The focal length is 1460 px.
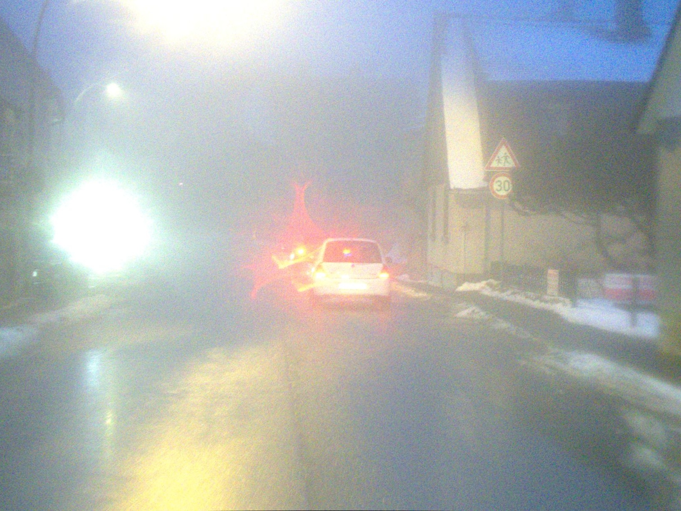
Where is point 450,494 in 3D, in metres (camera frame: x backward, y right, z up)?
(-8.53, 0.64, -1.38)

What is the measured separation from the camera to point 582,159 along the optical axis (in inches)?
1193

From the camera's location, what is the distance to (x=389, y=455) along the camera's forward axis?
987cm

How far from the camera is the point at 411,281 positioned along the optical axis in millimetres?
28515

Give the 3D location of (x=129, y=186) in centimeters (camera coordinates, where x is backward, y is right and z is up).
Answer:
(-4329, -627, 203)

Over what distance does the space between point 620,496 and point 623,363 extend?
8.54 metres

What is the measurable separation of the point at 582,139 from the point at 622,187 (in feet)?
4.85

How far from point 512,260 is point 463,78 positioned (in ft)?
17.0

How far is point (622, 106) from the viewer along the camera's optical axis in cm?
2954

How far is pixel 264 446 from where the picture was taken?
10303mm

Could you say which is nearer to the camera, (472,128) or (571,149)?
(571,149)

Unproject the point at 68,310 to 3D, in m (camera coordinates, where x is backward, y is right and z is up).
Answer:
(-24.89, -4.65, -0.93)

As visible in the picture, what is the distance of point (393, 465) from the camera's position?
374 inches

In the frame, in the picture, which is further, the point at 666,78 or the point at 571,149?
the point at 571,149

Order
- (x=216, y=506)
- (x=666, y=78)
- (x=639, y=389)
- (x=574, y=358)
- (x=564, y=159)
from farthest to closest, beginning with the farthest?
(x=564, y=159) → (x=574, y=358) → (x=666, y=78) → (x=639, y=389) → (x=216, y=506)

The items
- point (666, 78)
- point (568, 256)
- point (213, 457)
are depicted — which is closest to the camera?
point (213, 457)

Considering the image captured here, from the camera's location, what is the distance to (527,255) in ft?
119

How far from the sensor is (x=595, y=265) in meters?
36.2

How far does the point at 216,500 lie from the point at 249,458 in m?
1.48

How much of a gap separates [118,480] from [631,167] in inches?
869

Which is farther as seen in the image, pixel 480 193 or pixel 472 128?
pixel 472 128

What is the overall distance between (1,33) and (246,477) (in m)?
35.9

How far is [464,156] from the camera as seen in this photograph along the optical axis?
3665 centimetres
